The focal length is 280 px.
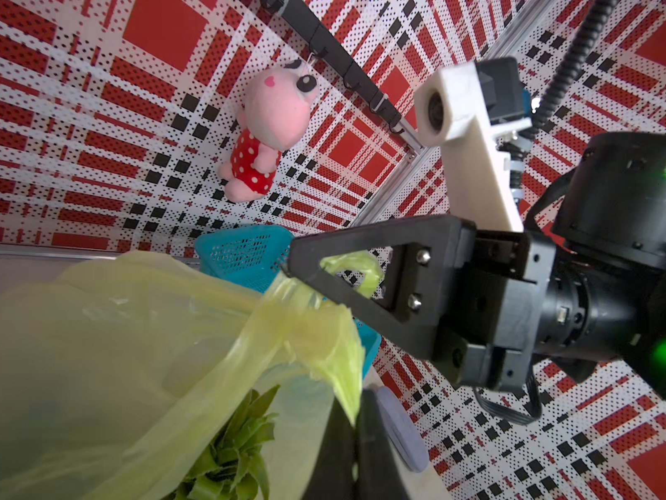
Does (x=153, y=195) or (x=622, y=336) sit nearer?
(x=622, y=336)

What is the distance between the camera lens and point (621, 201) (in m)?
0.136

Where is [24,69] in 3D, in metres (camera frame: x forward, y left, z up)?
(0.322, 0.327, 0.180)

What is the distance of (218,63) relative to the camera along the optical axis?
39.6 centimetres

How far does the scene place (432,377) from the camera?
0.667 m

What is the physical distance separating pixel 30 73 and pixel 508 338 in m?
0.500

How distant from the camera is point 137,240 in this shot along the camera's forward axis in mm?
547

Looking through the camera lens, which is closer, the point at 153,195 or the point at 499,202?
the point at 499,202

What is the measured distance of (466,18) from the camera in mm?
526

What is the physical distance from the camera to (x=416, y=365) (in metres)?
0.697

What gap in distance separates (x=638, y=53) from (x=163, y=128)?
2.751 ft

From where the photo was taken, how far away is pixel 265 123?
0.378m

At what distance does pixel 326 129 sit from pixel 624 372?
0.683 meters

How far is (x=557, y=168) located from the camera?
545 mm

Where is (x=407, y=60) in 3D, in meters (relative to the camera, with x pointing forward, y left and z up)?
(0.526, -0.144, 0.341)

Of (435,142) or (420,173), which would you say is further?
(420,173)

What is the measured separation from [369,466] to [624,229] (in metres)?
0.169

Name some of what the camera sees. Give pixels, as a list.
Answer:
- bag handle (355, 267)
- teal mesh basket (247, 255)
